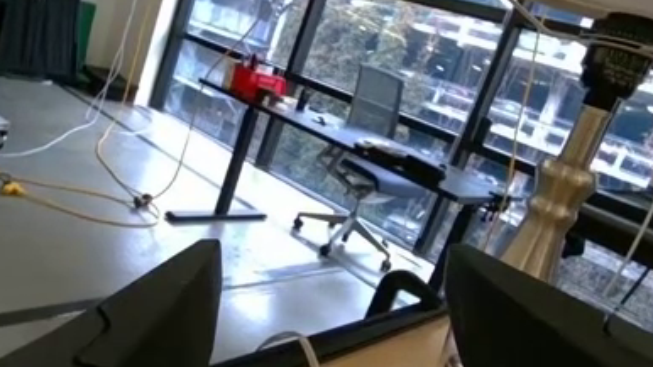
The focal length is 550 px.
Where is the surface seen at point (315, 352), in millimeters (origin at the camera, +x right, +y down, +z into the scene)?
(-11, 154, 506)

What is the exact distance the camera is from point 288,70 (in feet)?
14.22

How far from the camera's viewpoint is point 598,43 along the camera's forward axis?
1.205 ft

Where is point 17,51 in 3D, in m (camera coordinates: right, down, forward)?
(-2.469, -1.055, 4.141)

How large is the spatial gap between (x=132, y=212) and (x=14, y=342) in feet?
4.16

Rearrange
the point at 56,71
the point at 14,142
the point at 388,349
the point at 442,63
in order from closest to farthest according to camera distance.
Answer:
the point at 388,349 → the point at 14,142 → the point at 442,63 → the point at 56,71

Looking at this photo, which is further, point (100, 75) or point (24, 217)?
point (100, 75)

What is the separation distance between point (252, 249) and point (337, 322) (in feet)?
2.21

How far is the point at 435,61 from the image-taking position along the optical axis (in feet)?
12.34

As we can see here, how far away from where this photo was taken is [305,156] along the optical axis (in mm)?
4155

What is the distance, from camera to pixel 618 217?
115.1 centimetres

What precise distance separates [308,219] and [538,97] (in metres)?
1.60

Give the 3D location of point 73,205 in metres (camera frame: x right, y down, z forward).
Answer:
(-1.255, 0.108, 2.617)

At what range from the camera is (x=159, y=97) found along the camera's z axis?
494.4 cm

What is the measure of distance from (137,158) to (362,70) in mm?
1639

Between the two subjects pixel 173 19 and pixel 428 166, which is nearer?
pixel 428 166

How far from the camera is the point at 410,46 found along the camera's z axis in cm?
386.0

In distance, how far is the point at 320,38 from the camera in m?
4.23

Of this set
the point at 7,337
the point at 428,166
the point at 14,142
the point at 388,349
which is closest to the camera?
the point at 388,349

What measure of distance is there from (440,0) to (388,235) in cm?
162.7

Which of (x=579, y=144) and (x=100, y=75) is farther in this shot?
(x=100, y=75)

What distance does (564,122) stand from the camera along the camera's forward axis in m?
3.36

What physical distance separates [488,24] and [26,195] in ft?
9.55
